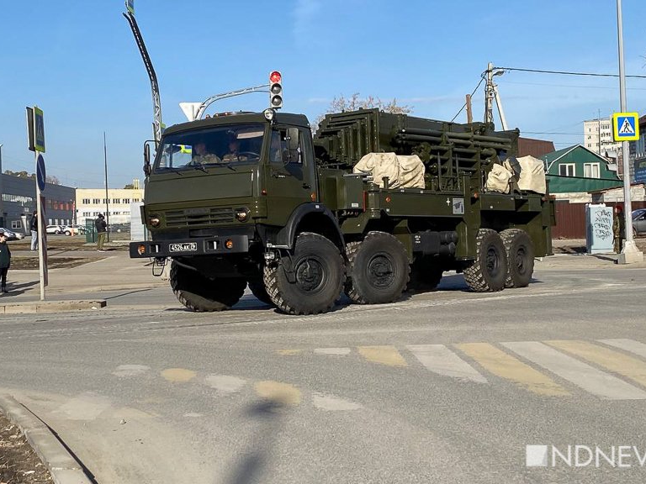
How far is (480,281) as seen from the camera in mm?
16693

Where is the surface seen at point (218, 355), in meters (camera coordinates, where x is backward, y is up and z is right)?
(-9.49, -1.25, -1.15)

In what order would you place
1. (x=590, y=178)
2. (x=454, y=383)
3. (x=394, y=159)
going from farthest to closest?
(x=590, y=178) → (x=394, y=159) → (x=454, y=383)

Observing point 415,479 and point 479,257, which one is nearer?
point 415,479

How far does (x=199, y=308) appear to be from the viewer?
47.8 feet

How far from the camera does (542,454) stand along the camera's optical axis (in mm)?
5407

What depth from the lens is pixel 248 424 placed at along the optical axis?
633 cm

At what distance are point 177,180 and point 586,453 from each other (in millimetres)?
8551

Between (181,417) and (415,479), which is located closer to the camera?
(415,479)

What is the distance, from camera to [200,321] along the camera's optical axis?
1286 cm

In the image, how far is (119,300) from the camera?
726 inches

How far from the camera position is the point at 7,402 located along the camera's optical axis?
6.90 meters

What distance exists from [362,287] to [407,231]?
5.40ft

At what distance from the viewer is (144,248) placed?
13009 millimetres

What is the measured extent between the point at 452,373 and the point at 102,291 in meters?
15.3

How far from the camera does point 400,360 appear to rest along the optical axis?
892 cm

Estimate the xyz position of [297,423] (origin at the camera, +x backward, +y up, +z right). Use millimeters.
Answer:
(-6326, -1322, -187)

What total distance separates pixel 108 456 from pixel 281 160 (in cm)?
767

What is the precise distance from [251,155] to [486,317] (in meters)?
4.10

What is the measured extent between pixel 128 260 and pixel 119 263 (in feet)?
4.02

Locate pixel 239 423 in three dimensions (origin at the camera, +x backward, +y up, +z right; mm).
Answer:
(-6361, -1337, -614)

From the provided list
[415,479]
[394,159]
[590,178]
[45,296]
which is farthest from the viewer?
[590,178]

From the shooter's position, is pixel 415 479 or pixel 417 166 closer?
pixel 415 479
